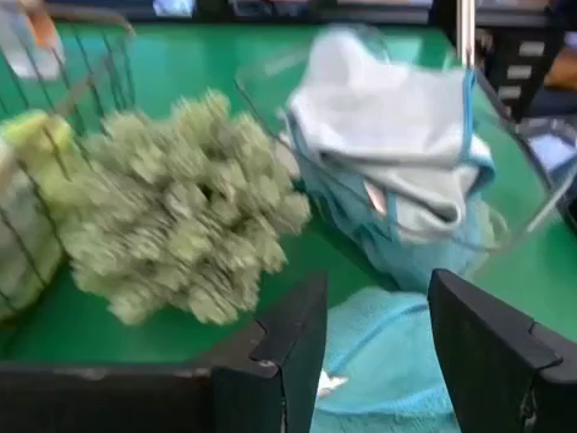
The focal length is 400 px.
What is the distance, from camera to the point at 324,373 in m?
0.233

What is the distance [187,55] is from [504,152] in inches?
17.05

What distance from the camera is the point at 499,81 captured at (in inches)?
27.64

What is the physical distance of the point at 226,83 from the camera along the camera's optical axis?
20.41 inches

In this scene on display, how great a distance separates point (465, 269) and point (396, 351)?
0.119 m

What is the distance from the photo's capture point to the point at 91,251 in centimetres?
21.6

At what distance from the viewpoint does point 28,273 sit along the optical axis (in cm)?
29.0

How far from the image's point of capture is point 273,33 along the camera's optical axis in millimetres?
606

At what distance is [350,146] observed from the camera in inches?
11.25

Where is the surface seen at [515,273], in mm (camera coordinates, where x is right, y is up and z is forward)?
(208, -52, 341)

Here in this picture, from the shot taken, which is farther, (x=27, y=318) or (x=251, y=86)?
(x=251, y=86)

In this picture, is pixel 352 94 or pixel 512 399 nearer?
pixel 512 399

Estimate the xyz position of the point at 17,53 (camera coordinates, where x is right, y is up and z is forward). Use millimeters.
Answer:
(-304, 185, 483)

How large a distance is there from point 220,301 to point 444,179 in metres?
0.172

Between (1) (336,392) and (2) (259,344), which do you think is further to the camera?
(1) (336,392)

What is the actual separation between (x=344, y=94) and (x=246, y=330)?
0.291 metres

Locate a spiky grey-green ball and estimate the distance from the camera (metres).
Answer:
(170, 206), 0.214 metres

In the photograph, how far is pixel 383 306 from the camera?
253 millimetres
